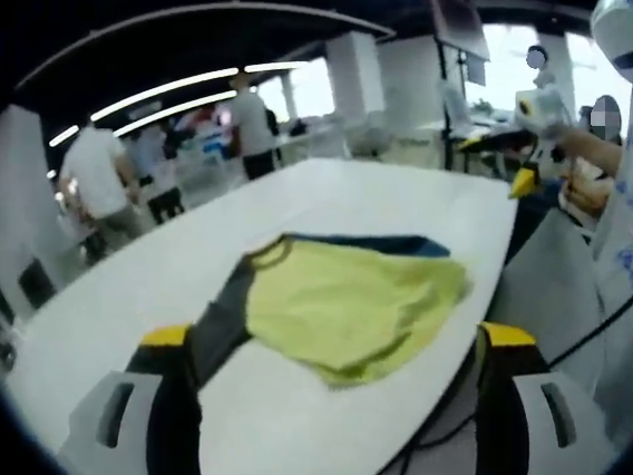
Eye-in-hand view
* **lens-to-spot at (250, 96) distance:** 1.861 m
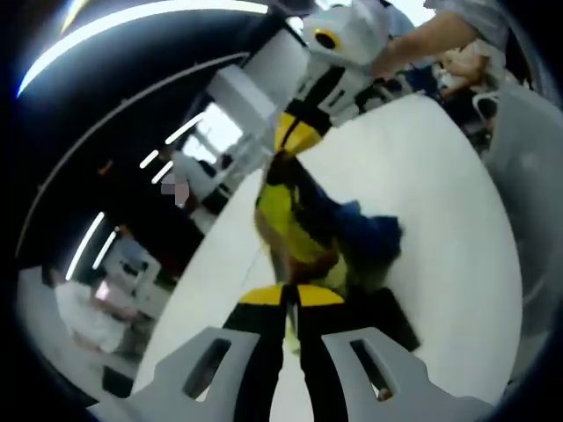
* **lens-to-spot at (257, 123) distance:** 4.035 m
